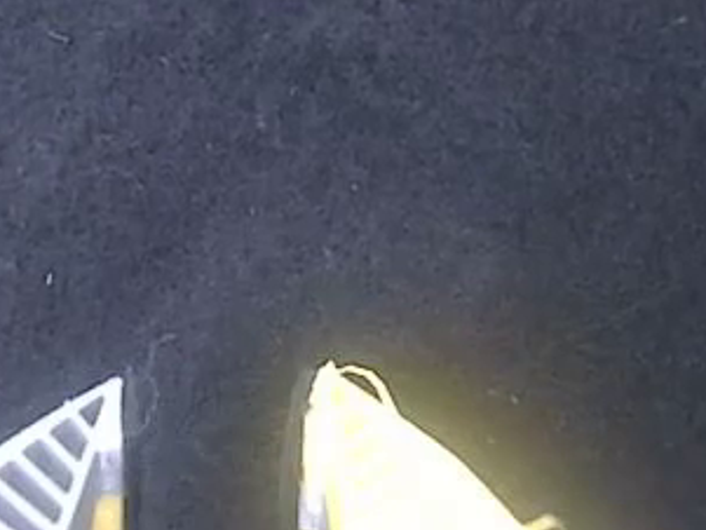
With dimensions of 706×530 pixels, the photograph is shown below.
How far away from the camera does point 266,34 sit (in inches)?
6.35

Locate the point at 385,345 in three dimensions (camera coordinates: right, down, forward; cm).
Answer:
(0.5, 1.2, 16.2)

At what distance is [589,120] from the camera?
172 mm

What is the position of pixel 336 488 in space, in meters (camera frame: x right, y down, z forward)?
(-0.002, 0.023, 0.112)

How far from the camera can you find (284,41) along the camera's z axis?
16.2 centimetres

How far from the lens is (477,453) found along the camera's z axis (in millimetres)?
165

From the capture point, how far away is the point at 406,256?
164mm

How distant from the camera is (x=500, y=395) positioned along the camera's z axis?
16.6cm

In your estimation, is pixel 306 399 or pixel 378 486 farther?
pixel 306 399

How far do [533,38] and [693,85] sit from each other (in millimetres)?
27

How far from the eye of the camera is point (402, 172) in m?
0.165

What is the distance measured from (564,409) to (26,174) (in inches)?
3.49

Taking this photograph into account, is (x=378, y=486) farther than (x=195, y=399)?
No

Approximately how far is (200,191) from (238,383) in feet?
0.096

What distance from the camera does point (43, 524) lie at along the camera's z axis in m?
0.103

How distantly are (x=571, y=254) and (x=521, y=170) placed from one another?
1.5 cm

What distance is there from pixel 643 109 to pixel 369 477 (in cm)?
8.9

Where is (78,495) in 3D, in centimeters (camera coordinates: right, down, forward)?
(-2.8, 2.4, 10.7)

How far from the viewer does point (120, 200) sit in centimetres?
15.5

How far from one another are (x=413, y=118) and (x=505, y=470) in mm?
55
